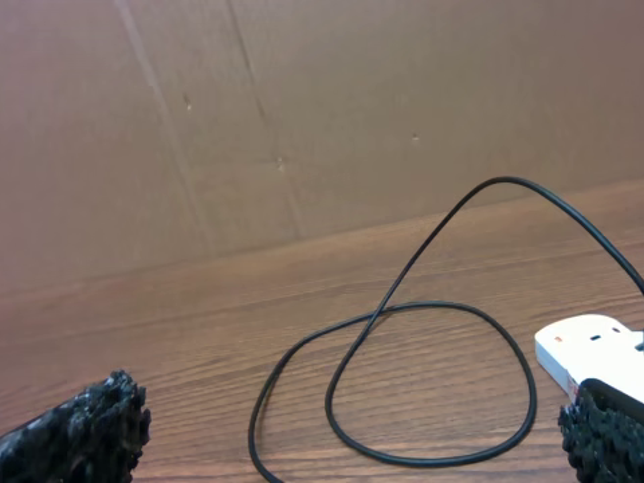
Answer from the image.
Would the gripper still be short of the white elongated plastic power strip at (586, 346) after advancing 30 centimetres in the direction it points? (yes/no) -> No
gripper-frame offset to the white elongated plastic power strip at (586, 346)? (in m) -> Right 0.155 metres, down 0.123 metres, forward 0.174 metres
